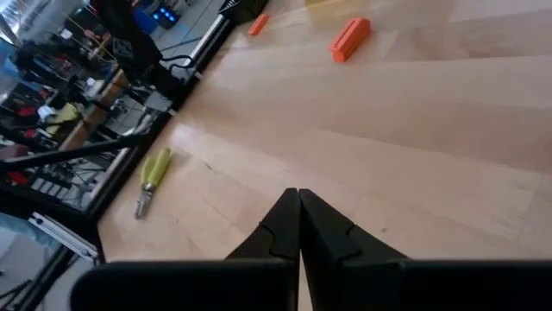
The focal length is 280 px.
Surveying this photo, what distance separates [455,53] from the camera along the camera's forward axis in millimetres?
251

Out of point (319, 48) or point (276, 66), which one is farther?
point (276, 66)

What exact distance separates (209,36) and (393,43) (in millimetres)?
553

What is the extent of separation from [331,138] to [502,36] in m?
0.17

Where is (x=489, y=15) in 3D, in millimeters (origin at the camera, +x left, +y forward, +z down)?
(-193, 249, -123)

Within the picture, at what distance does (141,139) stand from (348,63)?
49.5 centimetres

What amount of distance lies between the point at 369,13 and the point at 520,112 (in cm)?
23.9

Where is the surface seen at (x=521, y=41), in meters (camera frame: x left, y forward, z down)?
(-0.194, 0.218, -0.088)

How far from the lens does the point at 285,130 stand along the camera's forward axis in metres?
0.35

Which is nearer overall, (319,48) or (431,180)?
(431,180)

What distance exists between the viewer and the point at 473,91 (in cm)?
22.2

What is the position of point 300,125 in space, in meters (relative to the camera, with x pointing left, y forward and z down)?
(-0.031, 0.338, -0.034)

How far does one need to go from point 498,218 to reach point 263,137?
26.2 centimetres

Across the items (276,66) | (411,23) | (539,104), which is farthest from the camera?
(276,66)

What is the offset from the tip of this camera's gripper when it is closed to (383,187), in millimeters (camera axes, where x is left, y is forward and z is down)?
(-79, 120, 9)

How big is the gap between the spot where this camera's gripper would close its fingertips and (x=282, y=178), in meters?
0.20

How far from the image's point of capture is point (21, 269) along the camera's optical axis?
11.800 ft

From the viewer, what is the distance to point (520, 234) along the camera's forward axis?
0.525 feet

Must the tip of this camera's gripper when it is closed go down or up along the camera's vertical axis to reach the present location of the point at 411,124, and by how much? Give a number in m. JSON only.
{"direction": "up", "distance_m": 0.044}

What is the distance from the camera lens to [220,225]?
1.103 ft

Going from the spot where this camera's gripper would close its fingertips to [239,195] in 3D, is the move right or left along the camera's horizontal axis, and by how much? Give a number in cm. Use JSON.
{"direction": "left", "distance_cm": 5.4}

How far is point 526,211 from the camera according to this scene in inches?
6.43

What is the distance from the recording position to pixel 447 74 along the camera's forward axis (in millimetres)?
245

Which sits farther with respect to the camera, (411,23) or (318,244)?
(411,23)

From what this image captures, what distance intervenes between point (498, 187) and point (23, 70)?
9.117 ft

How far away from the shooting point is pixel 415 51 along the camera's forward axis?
28.3 cm

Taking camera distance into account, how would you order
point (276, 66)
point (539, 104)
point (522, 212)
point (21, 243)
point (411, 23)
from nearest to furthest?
point (522, 212)
point (539, 104)
point (411, 23)
point (276, 66)
point (21, 243)
